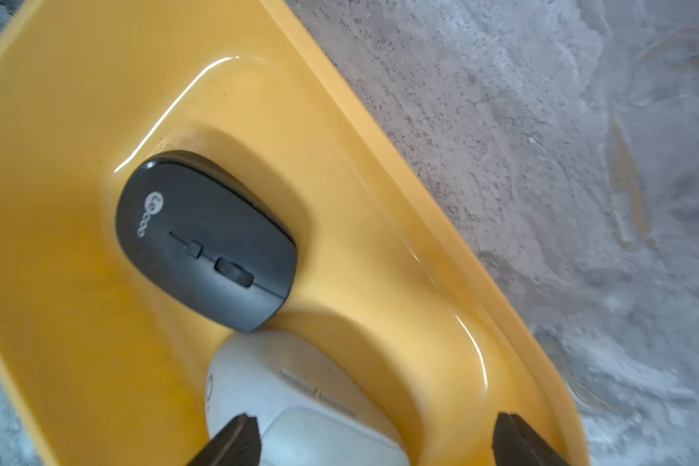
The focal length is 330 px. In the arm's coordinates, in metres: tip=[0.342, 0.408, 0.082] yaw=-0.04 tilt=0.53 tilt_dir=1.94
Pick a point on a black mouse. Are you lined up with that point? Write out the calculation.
Black mouse: pixel (200, 237)
Going straight down, the gripper lands at: (410, 361)
Error right in the image ~ -0.088 m
Error up in the image ~ 0.054 m
Image right, in the arm's axes = (cos(yaw), sin(yaw)) = (cos(-0.04), sin(-0.04)) = (0.999, -0.040)
Image up, in the arm's axes = (-sin(yaw), cos(yaw)) = (0.040, 0.999)
Move = error right * image right + error up * image up = -0.088 * (0.999, -0.040) + 0.054 * (0.040, 0.999) = (-0.086, 0.057) m
Goal = tip + move = (0.342, 0.408) + (-0.086, 0.057) = (0.256, 0.465) m
Distance to move = sqrt((-0.086)**2 + 0.057**2) = 0.103 m
Lined up (within 0.02 m)? 0.103 >= 0.02, so no
